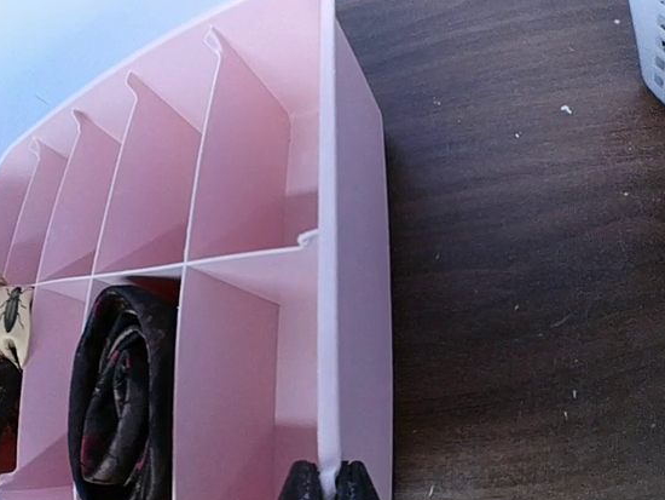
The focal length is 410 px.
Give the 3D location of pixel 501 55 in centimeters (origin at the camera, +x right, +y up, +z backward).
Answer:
(9.7, 11.1, -20.3)

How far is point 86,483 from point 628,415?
214 millimetres

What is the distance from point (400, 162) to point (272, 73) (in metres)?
0.080

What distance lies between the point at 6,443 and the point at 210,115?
0.202 metres

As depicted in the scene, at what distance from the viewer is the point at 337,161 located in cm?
11.6

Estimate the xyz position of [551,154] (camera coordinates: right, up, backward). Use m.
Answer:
(0.104, 0.046, -0.173)

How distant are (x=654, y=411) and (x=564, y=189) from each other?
0.340 ft

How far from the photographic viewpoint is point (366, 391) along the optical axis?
0.382 ft

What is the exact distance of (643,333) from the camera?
0.428 ft

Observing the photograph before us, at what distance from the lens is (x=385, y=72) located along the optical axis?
0.757ft

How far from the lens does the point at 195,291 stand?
0.141 metres

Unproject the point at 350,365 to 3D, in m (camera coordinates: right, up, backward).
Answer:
(0.005, -0.029, -0.102)

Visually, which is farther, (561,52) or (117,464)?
(561,52)

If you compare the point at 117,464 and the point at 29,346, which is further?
the point at 29,346

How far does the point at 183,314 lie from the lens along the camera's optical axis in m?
0.134

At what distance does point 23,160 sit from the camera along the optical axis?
0.254 m

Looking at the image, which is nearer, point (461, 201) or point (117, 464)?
point (117, 464)

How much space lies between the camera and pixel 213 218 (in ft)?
0.520

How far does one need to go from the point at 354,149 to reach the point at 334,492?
0.106 meters

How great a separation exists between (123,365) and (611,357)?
192 mm

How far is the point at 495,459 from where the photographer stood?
138 millimetres
